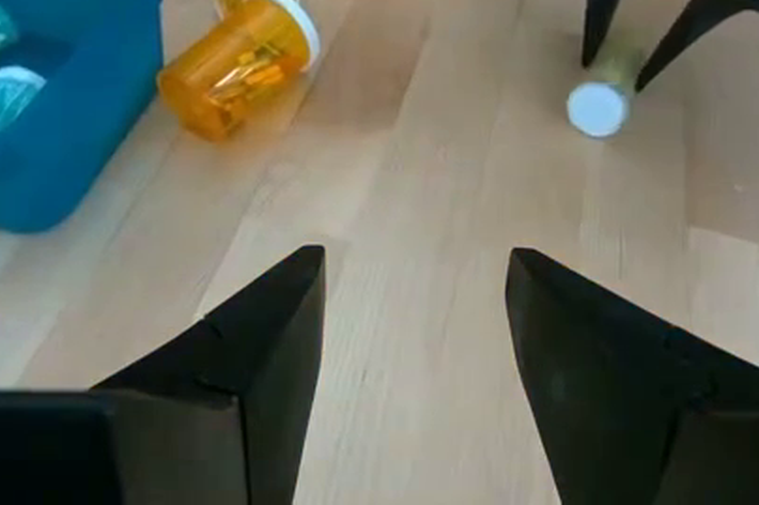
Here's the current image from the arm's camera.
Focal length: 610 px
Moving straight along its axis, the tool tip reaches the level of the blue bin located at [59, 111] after 0.122 m.
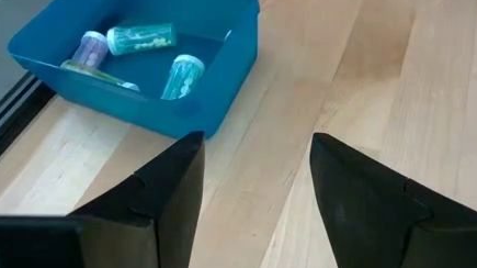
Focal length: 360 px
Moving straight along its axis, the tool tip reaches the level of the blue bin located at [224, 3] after 0.221 m.
